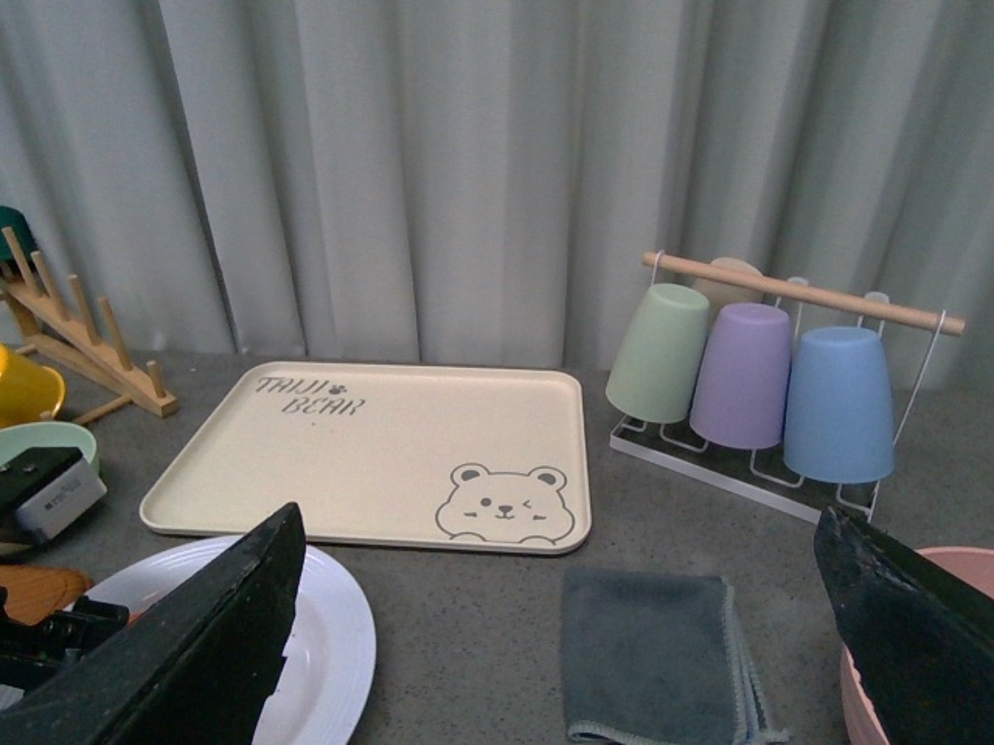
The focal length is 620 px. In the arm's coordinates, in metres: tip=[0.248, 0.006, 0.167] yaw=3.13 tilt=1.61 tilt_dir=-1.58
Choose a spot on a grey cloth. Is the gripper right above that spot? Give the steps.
Grey cloth: at (657, 663)
Going straight down, the gripper lands: below the image
Gap right in the image ≈ 0.089 m
Gap up in the image ≈ 0.187 m
Image right, in the arm's axes = (cos(yaw), sin(yaw)) = (cos(3.13), sin(3.13)) = (-1.000, 0.012)
Image up, in the arm's axes = (-sin(yaw), cos(yaw)) = (-0.012, -1.000)
Move = gap right × image right + gap up × image up = 0.089 × (-1.000, 0.012) + 0.187 × (-0.012, -1.000) = (-0.091, -0.186) m
Target = tip + move = (0.248, 0.006) + (-0.091, -0.186) = (0.157, -0.180) m
Distance to move = √((-0.091)² + (-0.186)²) = 0.207 m
Lined up (within 0.02 m)? 0.207 ≥ 0.02, so no
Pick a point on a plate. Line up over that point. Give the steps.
Plate: at (316, 706)
Going straight down, the gripper lands: below the image
Gap right in the image ≈ -0.119 m
Gap up in the image ≈ 0.149 m
Image right, in the arm's axes = (cos(yaw), sin(yaw)) = (cos(3.13), sin(3.13)) = (-1.000, 0.012)
Image up, in the arm's axes = (-sin(yaw), cos(yaw)) = (-0.012, -1.000)
Move = gap right × image right + gap up × image up = -0.119 × (-1.000, 0.012) + 0.149 × (-0.012, -1.000) = (0.117, -0.150) m
Target = tip + move = (0.248, 0.006) + (0.117, -0.150) = (0.365, -0.144) m
Distance to move = √(0.117² + (-0.150)²) = 0.190 m
Lined up to begin with (within 0.02 m)? 0.190 ≥ 0.02, so no
